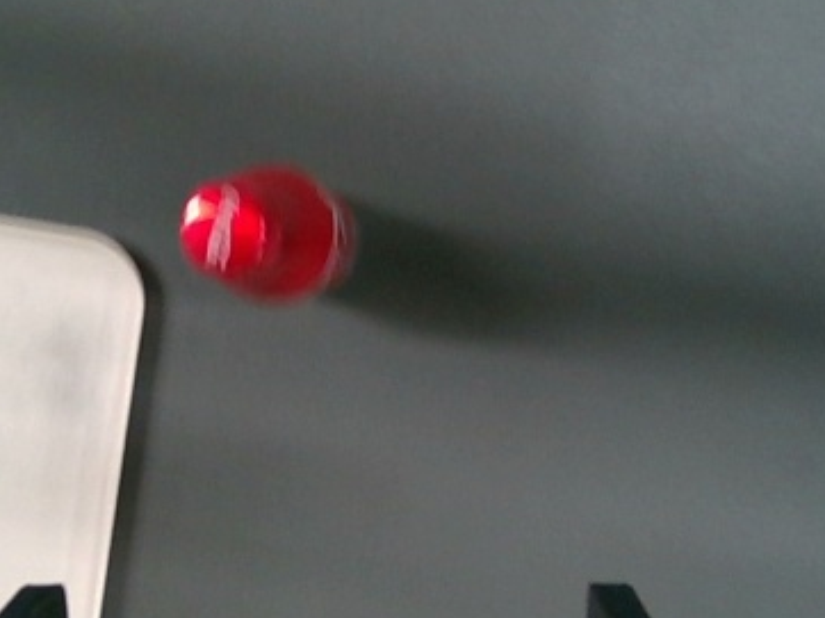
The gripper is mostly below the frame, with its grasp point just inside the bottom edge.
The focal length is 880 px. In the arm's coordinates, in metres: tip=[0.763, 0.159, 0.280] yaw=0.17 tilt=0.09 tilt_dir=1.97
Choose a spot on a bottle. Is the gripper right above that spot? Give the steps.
Bottle: at (267, 231)
Going straight down, the gripper lands at: (369, 386)
Gap right in the image ≈ -0.023 m
Gap up in the image ≈ 0.070 m
Image right, in the arm's axes = (cos(yaw), sin(yaw)) = (cos(0.17), sin(0.17)) = (0.986, 0.169)
Image up, in the arm's axes = (-sin(yaw), cos(yaw)) = (-0.169, 0.986)
Move = gap right × image right + gap up × image up = -0.023 × (0.986, 0.169) + 0.070 × (-0.169, 0.986) = (-0.035, 0.065) m
New position = tip + move = (0.763, 0.159) + (-0.035, 0.065) = (0.728, 0.224) m
Length of the move = √((-0.035)² + 0.065²) = 0.074 m
Lined up (within 0.02 m)? 0.074 ≥ 0.02, so no
